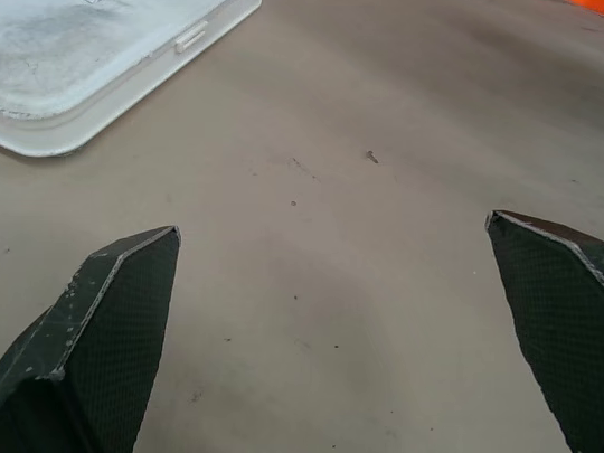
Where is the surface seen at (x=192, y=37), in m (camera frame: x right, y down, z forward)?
(-0.056, -0.097, 0.222)

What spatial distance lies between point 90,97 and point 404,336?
149mm

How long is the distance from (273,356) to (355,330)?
0.094 feet

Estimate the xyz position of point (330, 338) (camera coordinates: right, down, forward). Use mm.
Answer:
(9, 37, 146)

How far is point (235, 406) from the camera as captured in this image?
12.8 cm

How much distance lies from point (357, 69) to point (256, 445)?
7.92 inches

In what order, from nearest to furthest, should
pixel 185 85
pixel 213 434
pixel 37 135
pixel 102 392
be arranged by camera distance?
pixel 102 392 < pixel 213 434 < pixel 37 135 < pixel 185 85

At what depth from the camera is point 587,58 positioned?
323 millimetres

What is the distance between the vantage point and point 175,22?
0.21 meters

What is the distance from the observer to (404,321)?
151 millimetres

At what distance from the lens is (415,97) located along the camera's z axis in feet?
0.79

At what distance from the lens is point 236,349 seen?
0.14m

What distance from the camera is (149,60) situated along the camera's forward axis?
198 millimetres

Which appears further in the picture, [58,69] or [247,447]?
[58,69]

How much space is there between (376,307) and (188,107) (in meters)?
0.13

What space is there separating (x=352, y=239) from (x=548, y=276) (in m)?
0.10

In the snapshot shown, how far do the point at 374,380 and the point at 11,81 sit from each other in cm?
17.2

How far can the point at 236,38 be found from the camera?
10.03 inches

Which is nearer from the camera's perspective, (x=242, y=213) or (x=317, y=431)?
(x=317, y=431)

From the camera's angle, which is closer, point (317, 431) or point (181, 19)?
point (317, 431)

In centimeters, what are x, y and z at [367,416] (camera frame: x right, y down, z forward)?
(1.9, 5.7, 13.3)

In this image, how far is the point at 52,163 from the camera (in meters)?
0.17

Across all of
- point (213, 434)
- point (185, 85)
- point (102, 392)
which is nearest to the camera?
point (102, 392)
